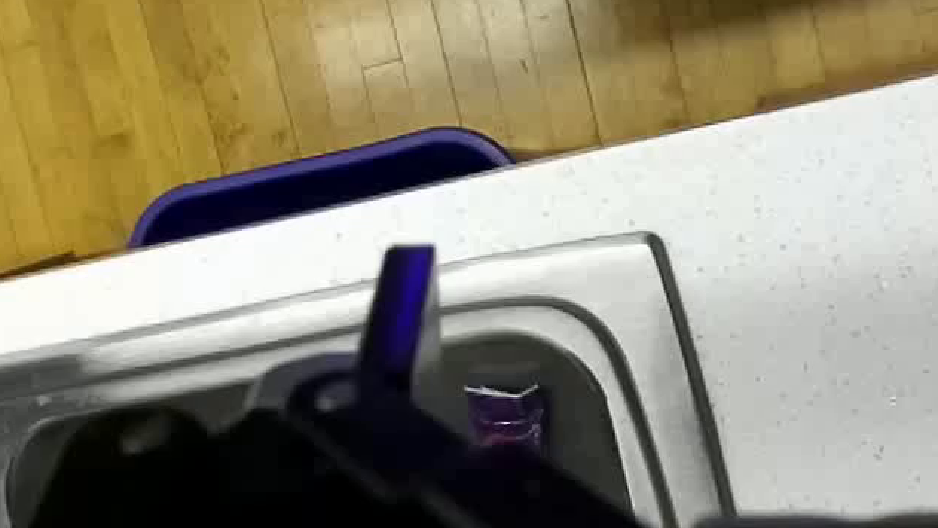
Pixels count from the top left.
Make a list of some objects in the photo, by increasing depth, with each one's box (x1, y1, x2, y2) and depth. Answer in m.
purple packet: [464, 384, 547, 454]; 0.667 m
blue plastic bin: [128, 128, 511, 248]; 0.913 m

